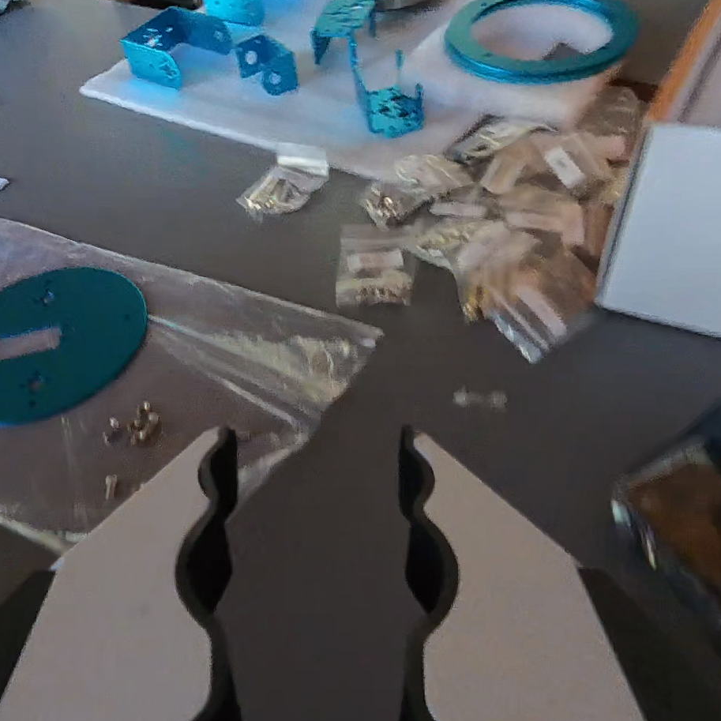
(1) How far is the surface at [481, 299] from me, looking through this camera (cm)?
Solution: 33.1
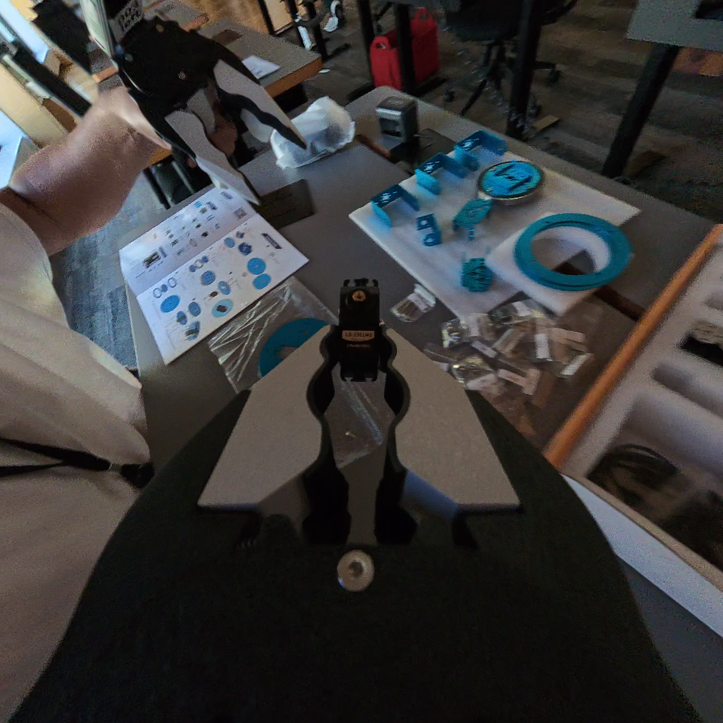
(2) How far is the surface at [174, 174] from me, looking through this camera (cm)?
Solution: 139.1
